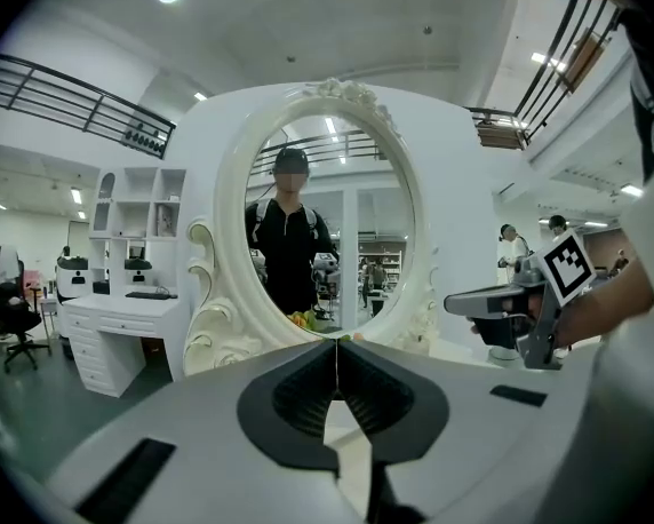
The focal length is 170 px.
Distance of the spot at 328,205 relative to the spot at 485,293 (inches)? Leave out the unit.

121.5

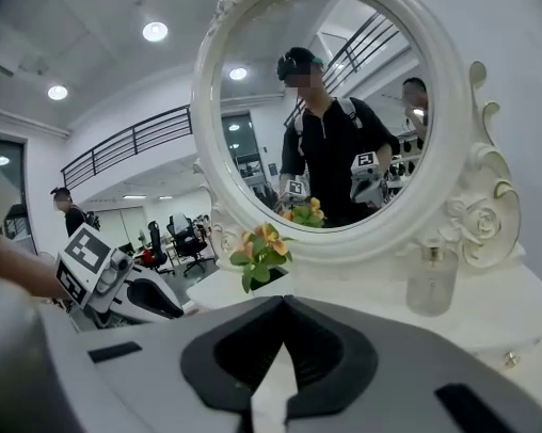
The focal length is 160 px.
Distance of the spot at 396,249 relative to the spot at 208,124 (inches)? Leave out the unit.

19.4

